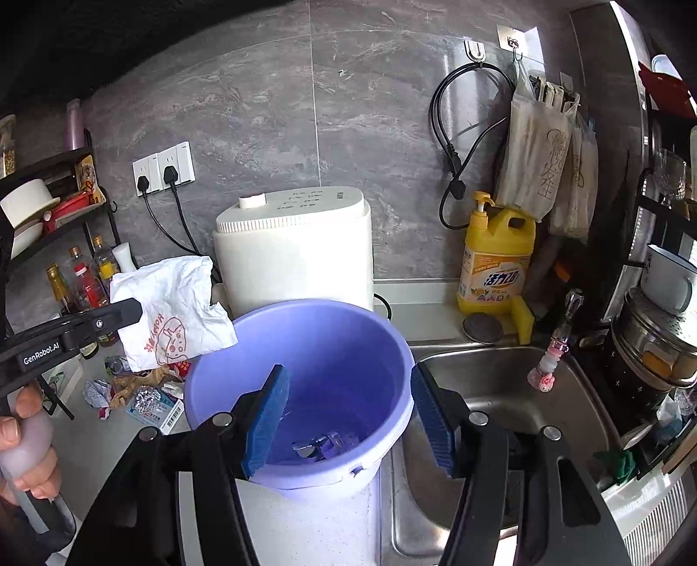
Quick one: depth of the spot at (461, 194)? 41.2 centimetres
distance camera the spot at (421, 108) 37.0 centimetres
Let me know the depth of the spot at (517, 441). 6.3 centimetres
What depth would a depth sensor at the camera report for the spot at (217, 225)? 27.8 centimetres
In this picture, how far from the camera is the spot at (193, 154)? 41.6 centimetres
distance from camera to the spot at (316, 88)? 35.8 centimetres
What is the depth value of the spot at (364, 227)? 29.8 centimetres
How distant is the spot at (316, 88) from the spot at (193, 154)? 27.6 centimetres
